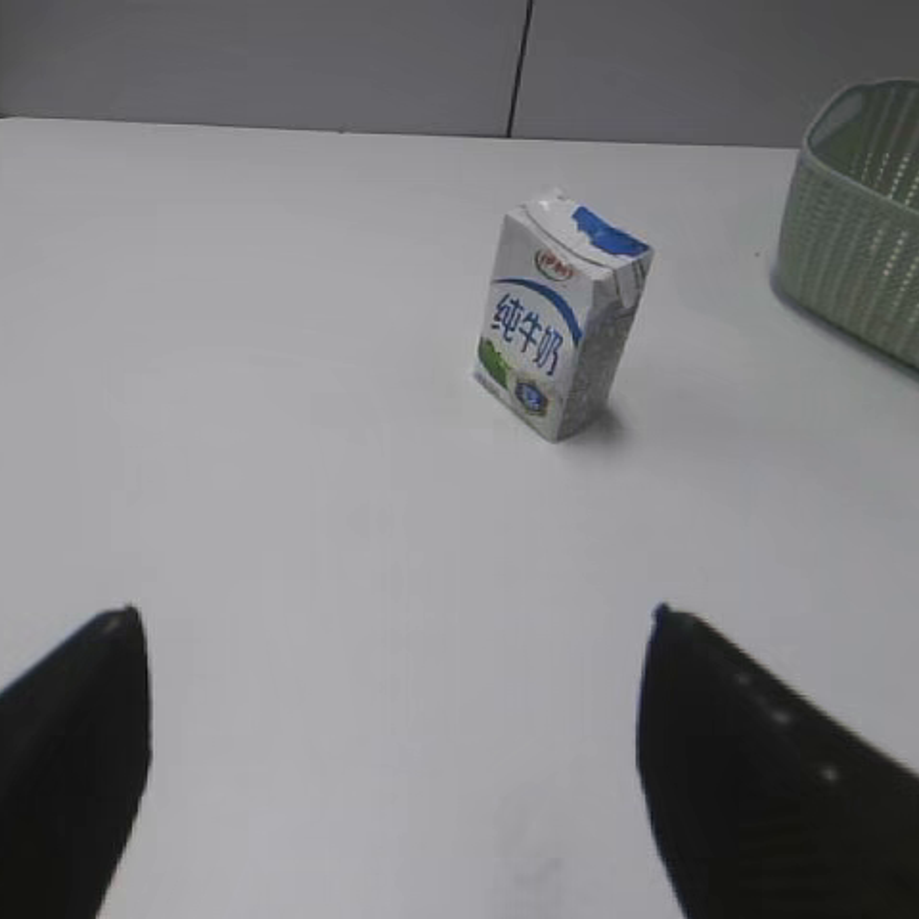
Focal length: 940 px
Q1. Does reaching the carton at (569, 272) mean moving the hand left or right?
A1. For the carton at (569, 272), it's right.

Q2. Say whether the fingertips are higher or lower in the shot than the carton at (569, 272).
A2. In the shot, the fingertips appear lower than the carton at (569, 272).

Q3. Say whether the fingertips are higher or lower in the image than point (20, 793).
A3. The fingertips are higher in the image.

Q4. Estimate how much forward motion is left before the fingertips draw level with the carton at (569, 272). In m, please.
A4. Roughly 0.324 m ahead of the tips.

